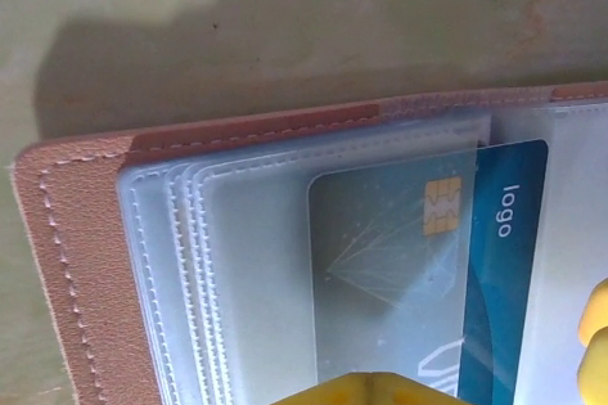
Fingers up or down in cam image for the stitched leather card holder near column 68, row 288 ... up
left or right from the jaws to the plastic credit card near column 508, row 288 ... right
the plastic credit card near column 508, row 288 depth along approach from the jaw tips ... 0.9 in
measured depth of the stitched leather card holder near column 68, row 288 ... 3.2 in
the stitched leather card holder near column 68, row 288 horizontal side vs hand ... left
